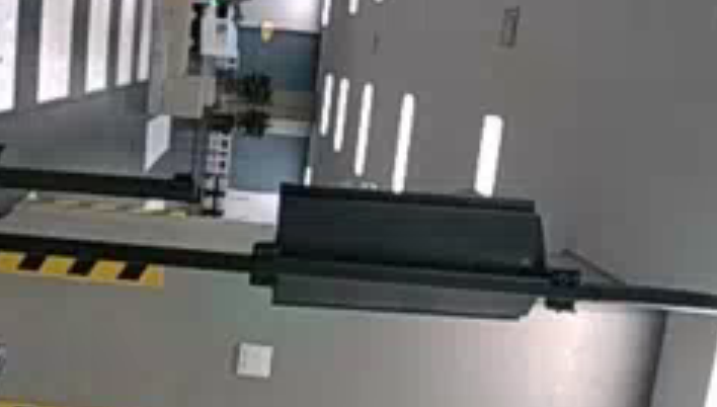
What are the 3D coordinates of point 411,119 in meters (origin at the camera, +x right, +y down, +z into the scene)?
(0.499, -0.833, 6.604)

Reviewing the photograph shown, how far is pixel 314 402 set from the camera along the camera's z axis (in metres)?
2.600

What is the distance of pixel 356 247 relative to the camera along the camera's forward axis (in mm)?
1751

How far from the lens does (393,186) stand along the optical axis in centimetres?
695.6

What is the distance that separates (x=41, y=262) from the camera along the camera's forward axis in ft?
7.578

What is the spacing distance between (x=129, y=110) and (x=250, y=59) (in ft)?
21.649

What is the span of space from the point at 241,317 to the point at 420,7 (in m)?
4.981

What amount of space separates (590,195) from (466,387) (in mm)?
1196

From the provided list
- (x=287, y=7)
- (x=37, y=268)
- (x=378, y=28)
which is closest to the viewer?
(x=37, y=268)

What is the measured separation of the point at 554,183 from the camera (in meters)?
3.697

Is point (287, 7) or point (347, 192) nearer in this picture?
point (347, 192)

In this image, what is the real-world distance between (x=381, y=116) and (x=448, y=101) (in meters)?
2.243

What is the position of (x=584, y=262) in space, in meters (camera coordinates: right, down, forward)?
(1.020, 0.264, 3.267)

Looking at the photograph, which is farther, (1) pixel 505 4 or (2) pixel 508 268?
(1) pixel 505 4

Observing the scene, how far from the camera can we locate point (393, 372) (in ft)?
8.615

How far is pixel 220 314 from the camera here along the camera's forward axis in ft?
8.093

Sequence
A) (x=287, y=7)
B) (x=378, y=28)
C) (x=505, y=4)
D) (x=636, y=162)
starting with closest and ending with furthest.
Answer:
(x=636, y=162) < (x=505, y=4) < (x=378, y=28) < (x=287, y=7)

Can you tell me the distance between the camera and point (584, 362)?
2.740 m

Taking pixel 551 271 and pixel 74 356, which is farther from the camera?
pixel 74 356

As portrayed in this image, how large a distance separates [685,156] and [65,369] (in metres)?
2.470

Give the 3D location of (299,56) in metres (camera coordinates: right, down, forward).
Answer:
(-1.097, -2.706, 11.883)

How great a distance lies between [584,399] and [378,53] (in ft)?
20.084

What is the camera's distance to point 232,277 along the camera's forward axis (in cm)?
244.6
